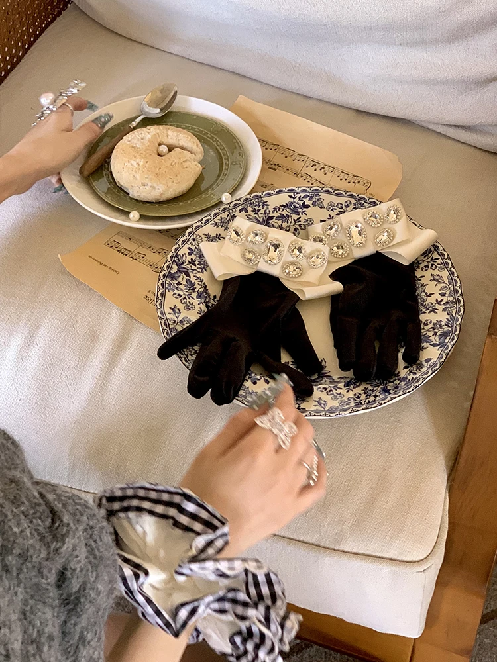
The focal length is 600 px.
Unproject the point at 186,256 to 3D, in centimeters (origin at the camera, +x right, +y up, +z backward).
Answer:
(-7, 8, -64)

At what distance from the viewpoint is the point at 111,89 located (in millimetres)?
889

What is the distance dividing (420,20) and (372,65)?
86 millimetres

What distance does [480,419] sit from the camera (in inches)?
19.8

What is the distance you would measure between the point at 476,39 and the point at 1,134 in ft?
2.07

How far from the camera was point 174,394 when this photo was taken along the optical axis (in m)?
0.61

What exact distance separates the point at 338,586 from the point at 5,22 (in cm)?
89

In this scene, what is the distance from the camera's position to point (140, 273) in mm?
695

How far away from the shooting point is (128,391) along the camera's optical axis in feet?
2.02

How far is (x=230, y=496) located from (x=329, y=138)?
0.53 metres

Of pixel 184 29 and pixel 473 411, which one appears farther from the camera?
pixel 184 29

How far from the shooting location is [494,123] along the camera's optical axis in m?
0.77

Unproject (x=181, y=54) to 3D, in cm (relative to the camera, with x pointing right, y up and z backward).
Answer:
(-10, 43, -93)

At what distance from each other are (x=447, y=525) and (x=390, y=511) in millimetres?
58

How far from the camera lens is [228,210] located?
68 centimetres

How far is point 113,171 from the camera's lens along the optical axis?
2.38 feet

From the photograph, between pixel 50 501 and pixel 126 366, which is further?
pixel 126 366

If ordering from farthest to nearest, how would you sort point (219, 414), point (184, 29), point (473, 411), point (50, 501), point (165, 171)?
1. point (184, 29)
2. point (165, 171)
3. point (219, 414)
4. point (473, 411)
5. point (50, 501)

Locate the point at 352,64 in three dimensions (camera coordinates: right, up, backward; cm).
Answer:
(14, 36, -81)

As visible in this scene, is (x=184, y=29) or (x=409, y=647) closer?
(x=409, y=647)

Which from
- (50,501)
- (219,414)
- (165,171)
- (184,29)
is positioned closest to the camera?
(50,501)

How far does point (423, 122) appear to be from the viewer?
82cm

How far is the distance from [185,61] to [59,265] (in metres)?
0.43
